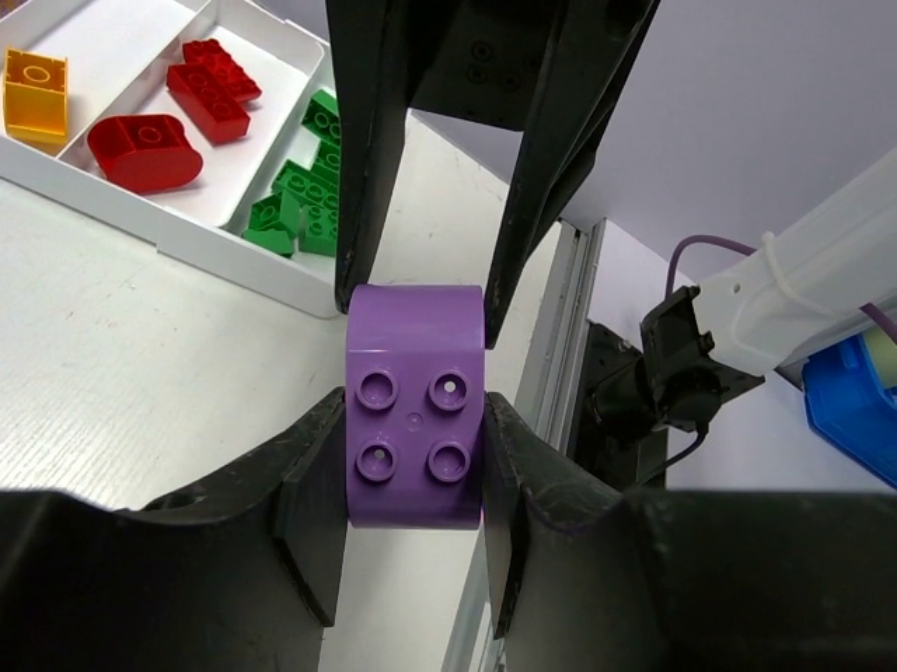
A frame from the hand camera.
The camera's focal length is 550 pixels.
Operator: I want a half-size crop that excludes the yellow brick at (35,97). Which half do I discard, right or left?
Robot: left
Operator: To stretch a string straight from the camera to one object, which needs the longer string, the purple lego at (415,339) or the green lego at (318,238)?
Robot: the green lego
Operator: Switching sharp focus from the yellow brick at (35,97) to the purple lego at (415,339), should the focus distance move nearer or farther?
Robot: nearer
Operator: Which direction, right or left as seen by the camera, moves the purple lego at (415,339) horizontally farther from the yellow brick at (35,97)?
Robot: right
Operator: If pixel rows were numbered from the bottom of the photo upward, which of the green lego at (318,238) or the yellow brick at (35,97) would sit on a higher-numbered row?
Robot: the yellow brick
